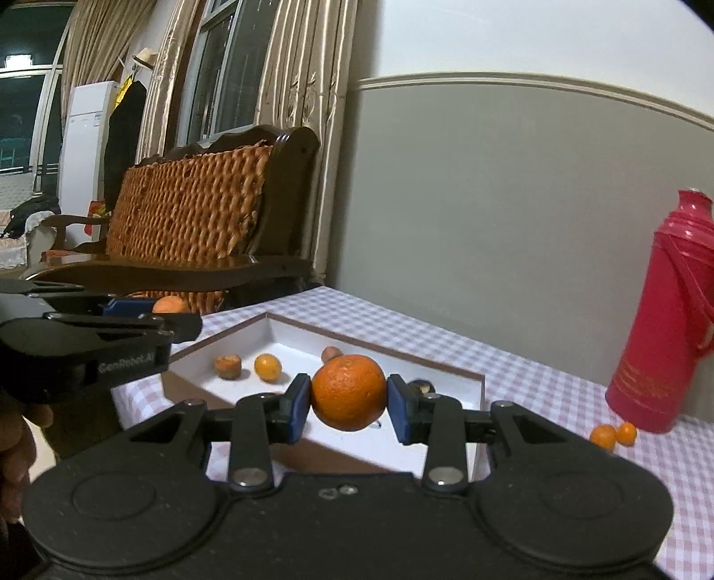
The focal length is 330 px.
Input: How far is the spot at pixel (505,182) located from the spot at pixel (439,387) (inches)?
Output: 16.7 inches
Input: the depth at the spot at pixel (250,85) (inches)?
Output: 51.7 inches
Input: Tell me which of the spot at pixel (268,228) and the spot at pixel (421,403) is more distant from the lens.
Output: the spot at pixel (268,228)
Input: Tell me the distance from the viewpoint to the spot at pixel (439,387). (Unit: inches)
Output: 16.0 inches
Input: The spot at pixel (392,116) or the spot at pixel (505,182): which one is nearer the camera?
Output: the spot at pixel (505,182)
